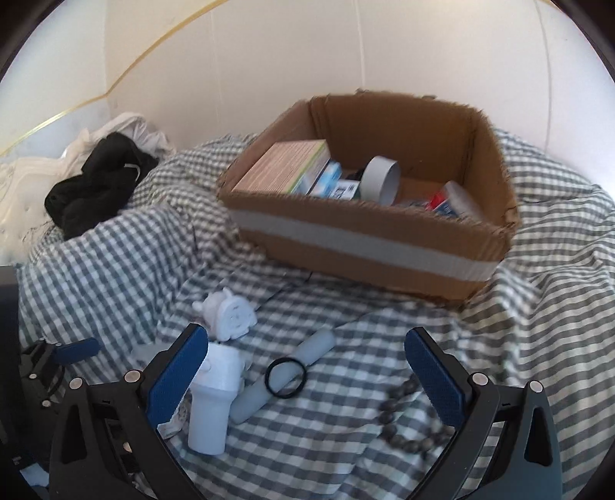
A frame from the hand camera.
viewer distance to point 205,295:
0.278 m
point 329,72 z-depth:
0.379 m
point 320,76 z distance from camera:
0.393 m
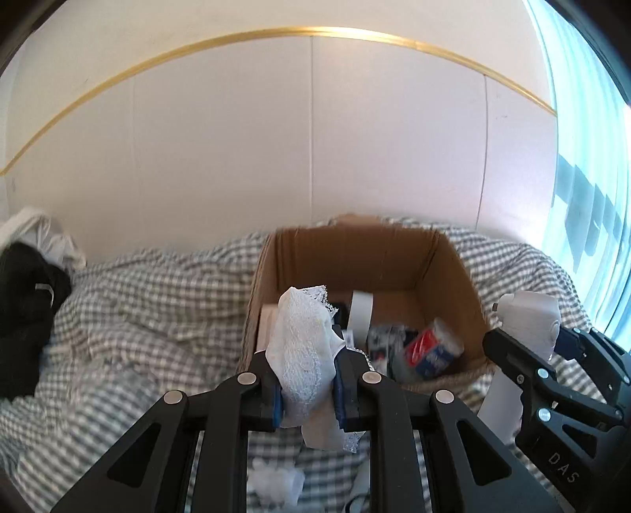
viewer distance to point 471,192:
0.438 m
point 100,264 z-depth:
0.472 m
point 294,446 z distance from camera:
0.248 m
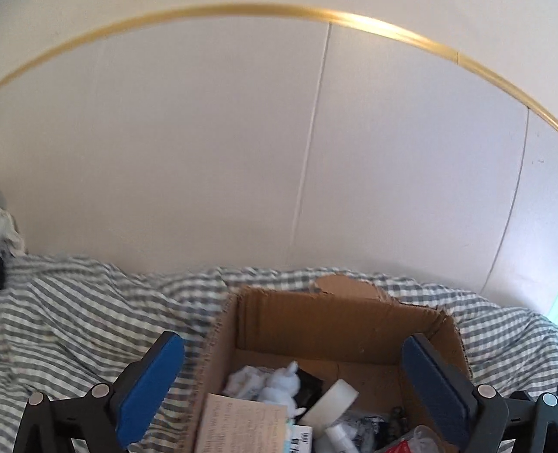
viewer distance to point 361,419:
0.260 m
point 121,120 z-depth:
0.367 m
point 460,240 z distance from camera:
0.388 m
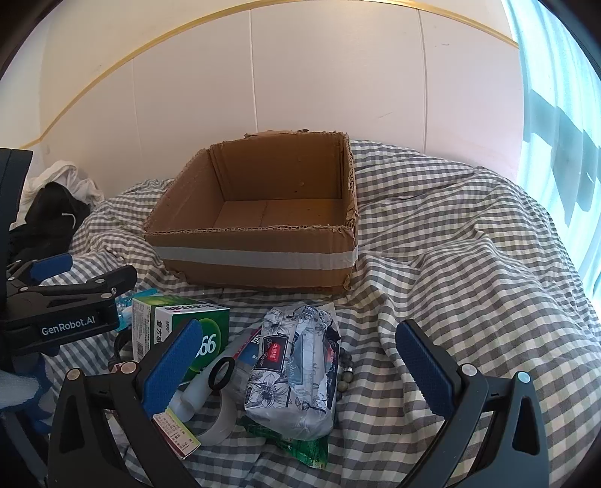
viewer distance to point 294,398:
0.149 m
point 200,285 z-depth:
0.338 m
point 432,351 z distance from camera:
0.074 m
